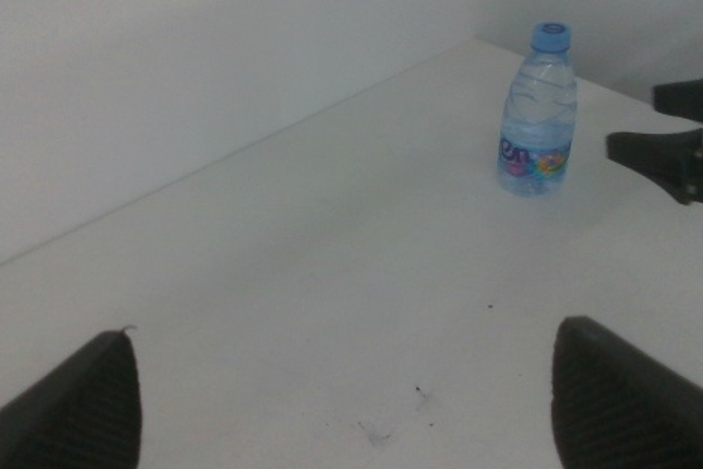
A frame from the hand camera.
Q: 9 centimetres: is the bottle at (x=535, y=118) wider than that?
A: no
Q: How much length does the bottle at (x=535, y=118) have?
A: Probably 16.5 centimetres.
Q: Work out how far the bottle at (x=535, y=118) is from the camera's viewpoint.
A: I'd estimate 59.4 centimetres.
